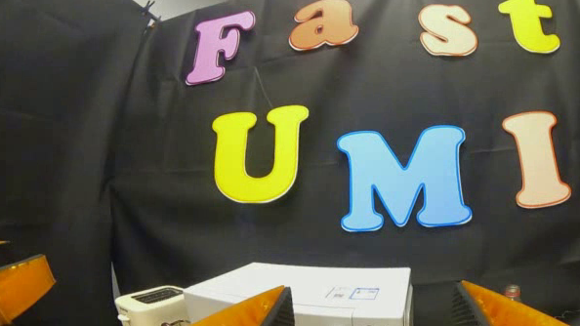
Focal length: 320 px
(1) I want to know how far the surface at (114, 103) is from the camera.
A) 117.3cm B) 254.6cm
Solution: A
(2) Measure the straight-line distance from the surface at (515, 40) to the surface at (111, 264).
A) 1778.4cm B) 168.1cm C) 369.1cm D) 810.2cm
Solution: B
(3) How far away from the viewer does the surface at (228, 325) sit?
A) 5.7cm B) 2.9cm C) 11.2cm
Solution: C
(4) camera to the surface at (345, 134) distance pls
A) 20.2cm B) 86.6cm C) 9.7cm D) 41.8cm
Solution: B
(5) please estimate depth for the surface at (431, 224)
A) 73.5cm B) 144.8cm
Solution: A
(6) Depth to the surface at (515, 40), please.
A) 72.9cm B) 238.8cm C) 432.3cm D) 131.9cm
Solution: A
(7) Where along the depth axis is the surface at (444, 75), counting from the camera?
A) 79.9cm B) 40.7cm C) 57.0cm
Solution: A
